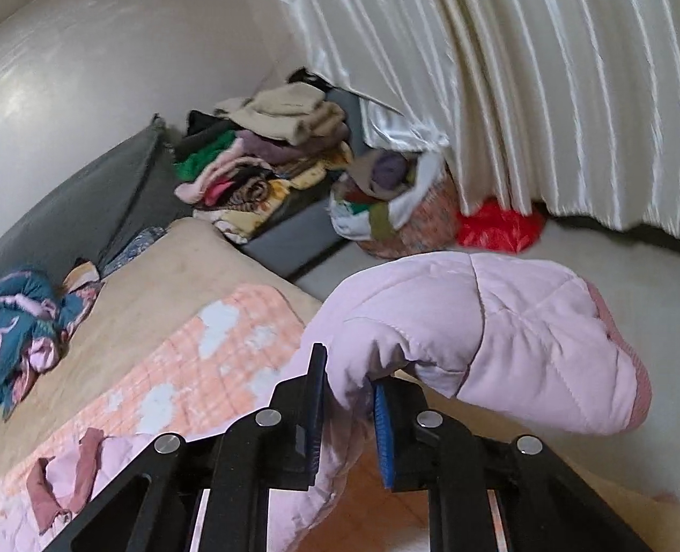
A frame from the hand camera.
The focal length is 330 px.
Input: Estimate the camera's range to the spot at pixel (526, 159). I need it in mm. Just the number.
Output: 970
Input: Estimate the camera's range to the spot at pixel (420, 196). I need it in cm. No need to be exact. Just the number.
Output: 116
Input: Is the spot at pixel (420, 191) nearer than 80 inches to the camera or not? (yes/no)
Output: Yes
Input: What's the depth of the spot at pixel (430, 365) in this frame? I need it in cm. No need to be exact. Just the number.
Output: 10
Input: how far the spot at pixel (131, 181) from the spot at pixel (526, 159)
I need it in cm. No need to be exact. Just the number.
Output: 194
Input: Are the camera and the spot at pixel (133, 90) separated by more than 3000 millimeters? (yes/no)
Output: No
